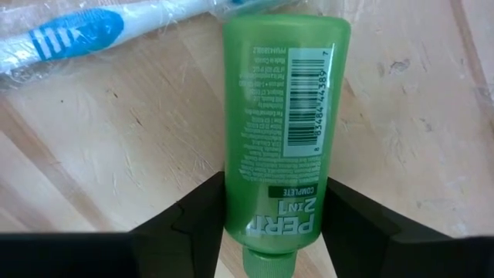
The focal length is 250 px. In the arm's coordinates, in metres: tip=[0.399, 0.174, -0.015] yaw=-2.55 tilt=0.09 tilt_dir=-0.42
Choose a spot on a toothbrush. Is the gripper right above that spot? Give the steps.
Toothbrush: at (88, 31)
Going straight down, the gripper lands at: (271, 183)
Gap right in the picture ≈ -0.061 m
Gap up in the picture ≈ 0.060 m
Picture right, in the arm's axes = (cos(yaw), sin(yaw)) = (cos(-2.55), sin(-2.55)) = (-0.830, -0.558)
Picture up, in the arm's axes = (-sin(yaw), cos(yaw)) = (0.558, -0.830)
Move = gap right · picture right + gap up · picture up = -0.061 · (-0.830, -0.558) + 0.060 · (0.558, -0.830) = (0.084, -0.016) m
Target = tip + move = (0.399, 0.174) + (0.084, -0.016) = (0.483, 0.158) m
Distance to move = √(0.084² + (-0.016)²) = 0.086 m
Lined up (within 0.02 m)? 0.086 ≥ 0.02, so no
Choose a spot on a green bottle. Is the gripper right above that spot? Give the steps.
Green bottle: at (285, 49)
Going straight down, the gripper lands at: (271, 183)
Gap right in the picture ≈ 0.002 m
Gap up in the picture ≈ 0.053 m
Picture right, in the arm's axes = (cos(yaw), sin(yaw)) = (cos(-2.55), sin(-2.55)) = (-0.830, -0.558)
Picture up, in the arm's axes = (-sin(yaw), cos(yaw)) = (0.558, -0.830)
Move = gap right · picture right + gap up · picture up = 0.002 · (-0.830, -0.558) + 0.053 · (0.558, -0.830) = (0.028, -0.045) m
Target = tip + move = (0.399, 0.174) + (0.028, -0.045) = (0.427, 0.129) m
Distance to move = √(0.028² + (-0.045)²) = 0.053 m
Lined up (within 0.02 m)? 0.053 ≥ 0.02, so no
